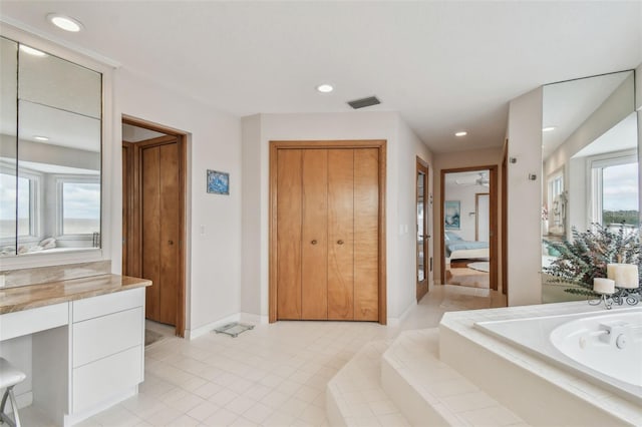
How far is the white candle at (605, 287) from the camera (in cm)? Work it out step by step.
Edges: (593, 286), (615, 286)
Actual span: about 15.3 cm
Apparent span = 615 - 593 = 22 px
Focal length: about 320 px
Depth = focal length * actual span / apparent span = 320 * 15.3 / 22 = 222.5 cm
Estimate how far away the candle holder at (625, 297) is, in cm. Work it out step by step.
Edges: (611, 297), (640, 299)
Actual span: about 20.7 cm
Apparent span = sqrt((640 - 611)^2 + (299 - 297)^2) = 29 px
Depth = focal length * actual span / apparent span = 320 * 20.7 / 29 = 228.4 cm
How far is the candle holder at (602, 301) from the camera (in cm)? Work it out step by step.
Edges: (587, 300), (612, 306)
Actual span: about 18.4 cm
Apparent span = sqrt((612 - 587)^2 + (306 - 300)^2) = 26 px
Depth = focal length * actual span / apparent span = 320 * 18.4 / 26 = 226.5 cm
